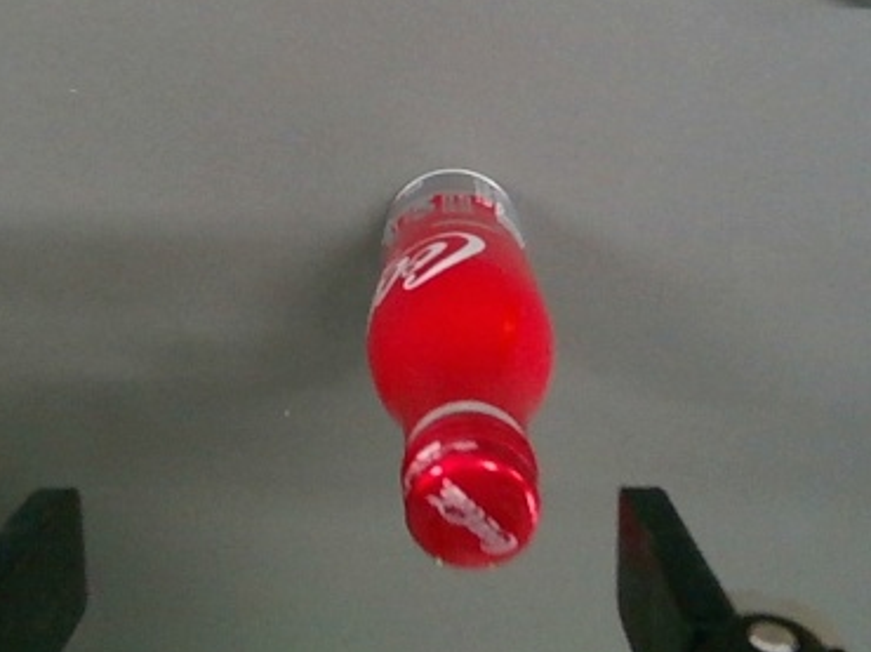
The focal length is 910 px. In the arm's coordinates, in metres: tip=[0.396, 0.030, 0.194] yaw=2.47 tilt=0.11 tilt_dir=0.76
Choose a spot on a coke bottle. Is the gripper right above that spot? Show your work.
Coke bottle: pixel (450, 335)
Spot straight below the gripper: (365, 328)
Gap right in the image ≈ 0.021 m
Gap up in the image ≈ 0.004 m
Image right, in the arm's axes = (cos(yaw), sin(yaw)) = (cos(2.47), sin(2.47)) = (-0.783, 0.622)
Image up, in the arm's axes = (-sin(yaw), cos(yaw)) = (-0.622, -0.783)
Move = gap right × image right + gap up × image up = 0.021 × (-0.783, 0.622) + 0.004 × (-0.622, -0.783) = (-0.019, 0.010) m
New position = tip + move = (0.396, 0.030) + (-0.019, 0.010) = (0.377, 0.040) m
Distance to move = √((-0.019)² + 0.010²) = 0.021 m
Lined up (within 0.02 m)? 0.021 ≥ 0.02, so no
